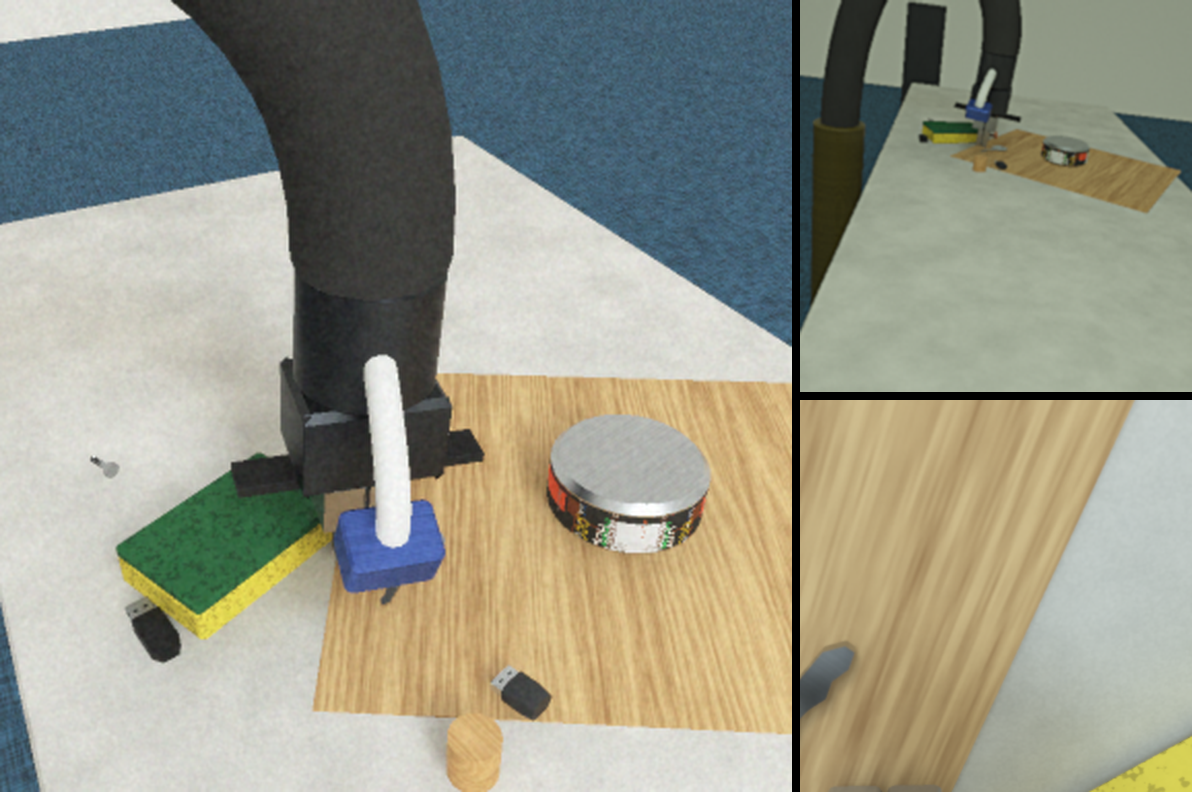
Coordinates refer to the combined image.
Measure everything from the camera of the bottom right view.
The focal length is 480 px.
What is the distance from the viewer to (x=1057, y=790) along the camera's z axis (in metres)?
0.097

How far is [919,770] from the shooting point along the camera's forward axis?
0.287 feet

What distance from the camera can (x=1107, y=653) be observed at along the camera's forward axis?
0.087 m

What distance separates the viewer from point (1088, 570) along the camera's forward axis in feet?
0.263

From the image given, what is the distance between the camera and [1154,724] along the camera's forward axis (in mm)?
95

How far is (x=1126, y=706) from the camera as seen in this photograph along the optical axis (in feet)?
0.302

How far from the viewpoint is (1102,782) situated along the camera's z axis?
98 millimetres

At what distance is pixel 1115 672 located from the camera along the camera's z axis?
0.291 feet
